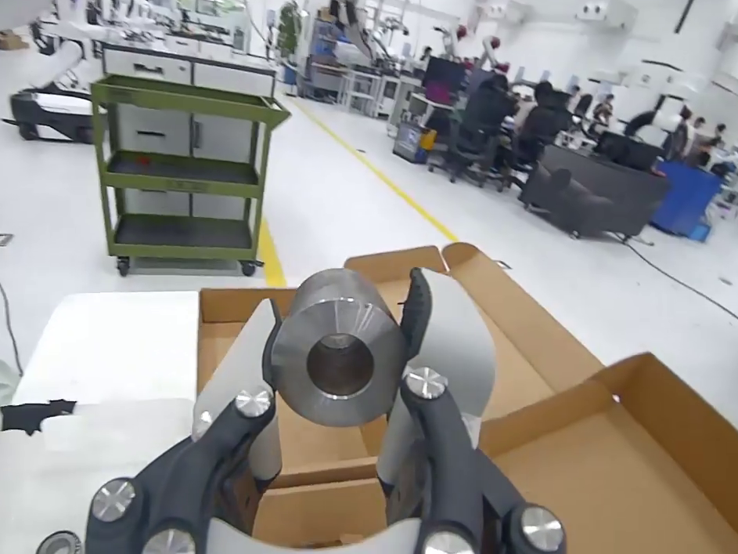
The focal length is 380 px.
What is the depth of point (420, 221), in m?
2.791
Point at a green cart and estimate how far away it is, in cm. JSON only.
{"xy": [181, 186], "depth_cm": 151.9}
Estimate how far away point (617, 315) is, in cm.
215.5
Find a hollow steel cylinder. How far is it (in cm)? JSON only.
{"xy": [338, 361], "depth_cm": 11.1}
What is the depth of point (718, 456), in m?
0.254
